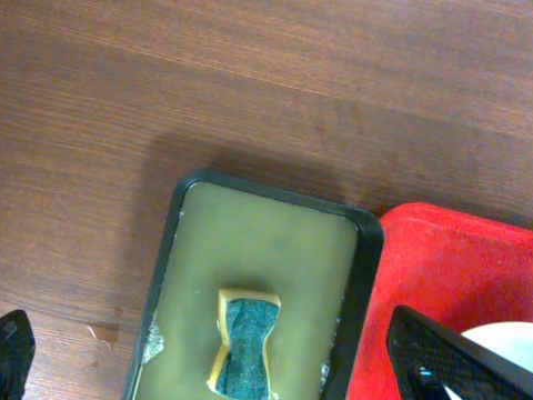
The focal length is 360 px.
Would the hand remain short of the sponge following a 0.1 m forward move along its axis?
Yes
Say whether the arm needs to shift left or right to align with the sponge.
Right
